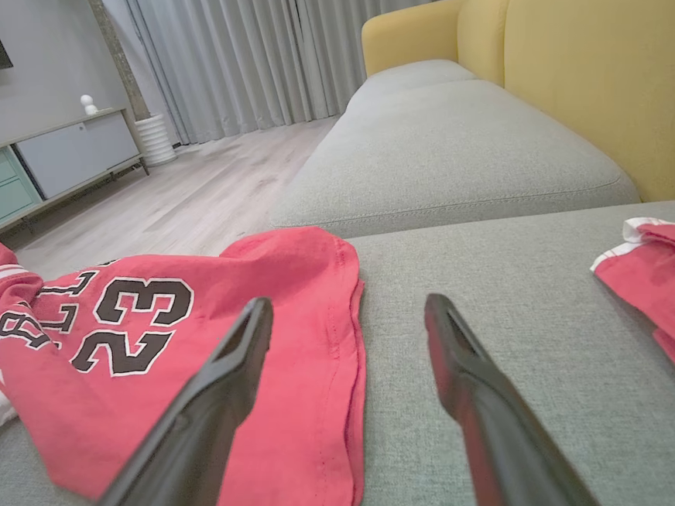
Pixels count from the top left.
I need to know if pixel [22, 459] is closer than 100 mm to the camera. No
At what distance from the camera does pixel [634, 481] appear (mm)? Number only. 139
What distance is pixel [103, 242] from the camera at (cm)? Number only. 177.0
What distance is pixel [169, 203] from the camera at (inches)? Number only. 83.2
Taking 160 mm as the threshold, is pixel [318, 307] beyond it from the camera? Yes
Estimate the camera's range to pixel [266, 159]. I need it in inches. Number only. 100.7
